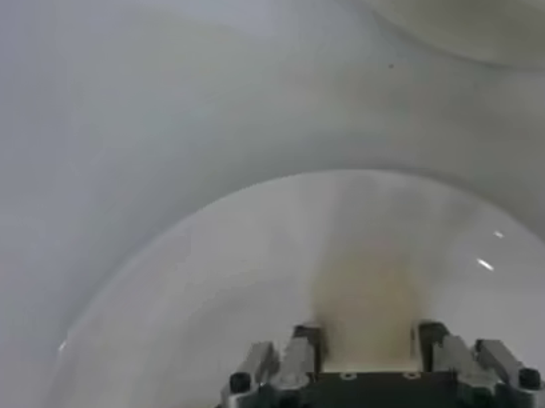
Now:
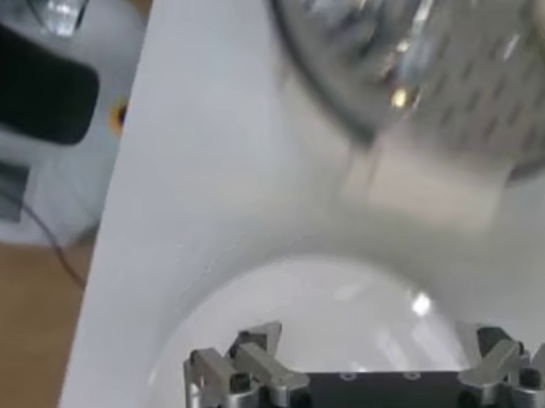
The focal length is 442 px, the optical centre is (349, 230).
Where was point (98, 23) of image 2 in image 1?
out of view
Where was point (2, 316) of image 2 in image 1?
out of view
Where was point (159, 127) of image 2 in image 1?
out of view
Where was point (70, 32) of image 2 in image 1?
out of view
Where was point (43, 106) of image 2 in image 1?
out of view
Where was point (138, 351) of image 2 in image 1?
[24, 351]
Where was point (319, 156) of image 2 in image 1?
out of view
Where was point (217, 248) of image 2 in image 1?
[162, 165]
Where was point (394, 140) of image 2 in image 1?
out of view
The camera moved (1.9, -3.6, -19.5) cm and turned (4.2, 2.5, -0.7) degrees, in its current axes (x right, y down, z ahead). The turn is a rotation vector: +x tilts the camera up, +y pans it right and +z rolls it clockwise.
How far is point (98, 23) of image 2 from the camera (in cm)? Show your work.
Same point in image 1: out of view, so can't triangulate
Depth by eye: about 89.5 cm
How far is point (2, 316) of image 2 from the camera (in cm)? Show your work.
Same point in image 1: out of view, so can't triangulate
Depth by eye: about 103.9 cm
